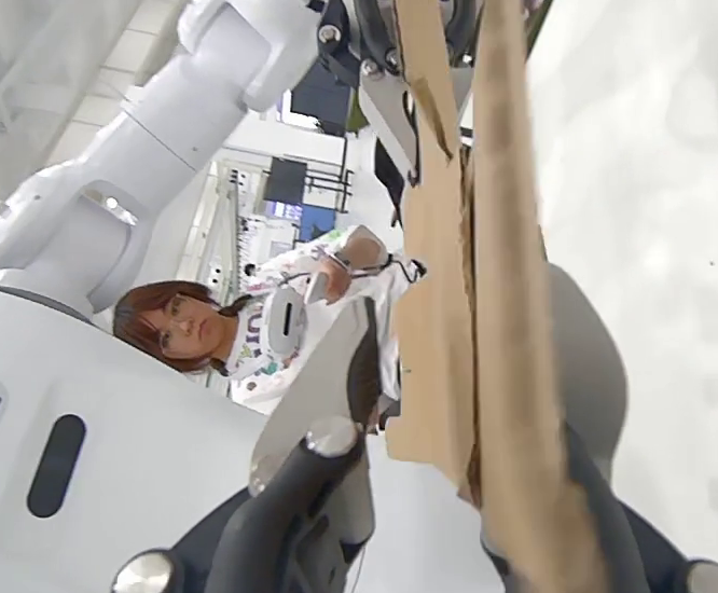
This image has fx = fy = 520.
[request] How far does the spot at [118, 58] lie from the point of view of this shot? Reply in plain English.
[reply] The spot at [118, 58] appears at a camera distance of 6.342 meters.
[request] What's the front-to-back distance from the spot at [121, 306] to the spot at [142, 55], relative to the camera? Reply in plain English.
[reply] The spot at [142, 55] is farther from the camera than the spot at [121, 306] by 5.232 meters.
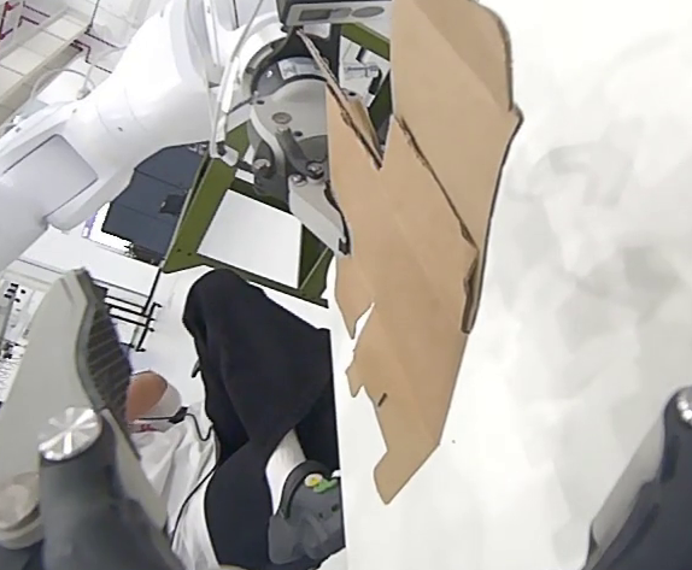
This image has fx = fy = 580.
[request] How far does the spot at [118, 27] lie from the point of view of this shot? Reply in plain English.
[reply] The spot at [118, 27] appears at a camera distance of 6.838 meters.
[request] What's the front-to-back distance from the spot at [42, 328] to the spot at [521, 559], relative to the camera? Reply in plain English.
[reply] The spot at [521, 559] is farther from the camera than the spot at [42, 328] by 0.237 meters.
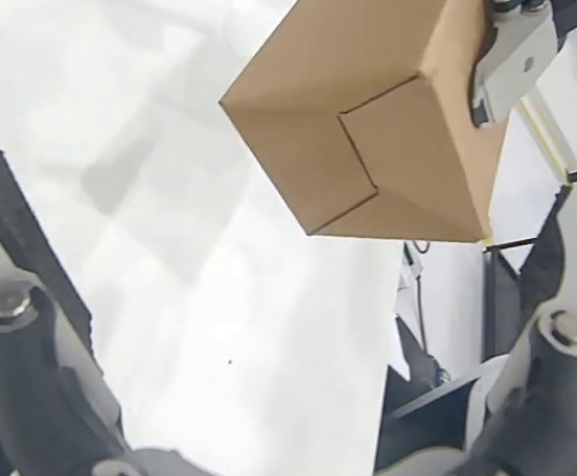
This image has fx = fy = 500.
[request] How far does the carton at [373, 109] lie from the point of view of this shot? Reply in plain English.
[reply] The carton at [373, 109] appears at a camera distance of 0.154 meters.
[request] What's the front-to-back distance from the spot at [4, 362] to the spot at [445, 177], relative to the camera? Reply in plain English.
[reply] The spot at [445, 177] is farther from the camera than the spot at [4, 362] by 0.094 meters.
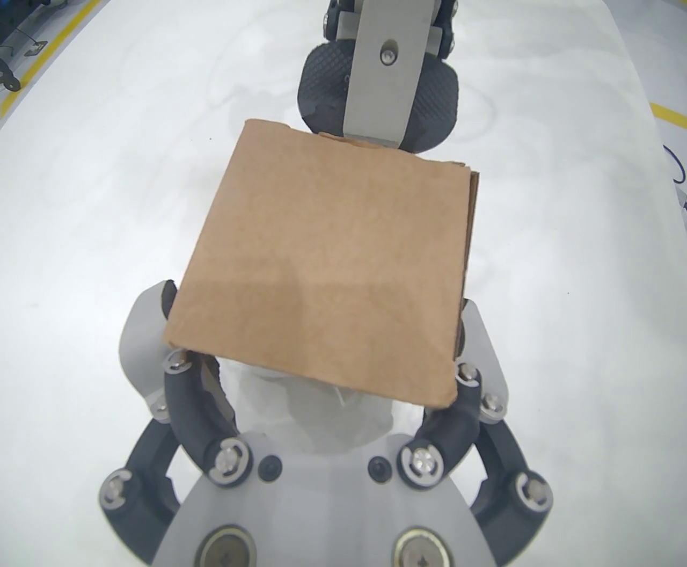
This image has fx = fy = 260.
[request] How far does the spot at [501, 151] lie from the point of view of this shot? Reply in plain English.
[reply] The spot at [501, 151] appears at a camera distance of 0.194 meters.
[request] What's the front-to-back distance from the carton at [333, 259] to the spot at [468, 81], relative to the camera? Reply in plain English.
[reply] The spot at [468, 81] is farther from the camera than the carton at [333, 259] by 0.139 meters.
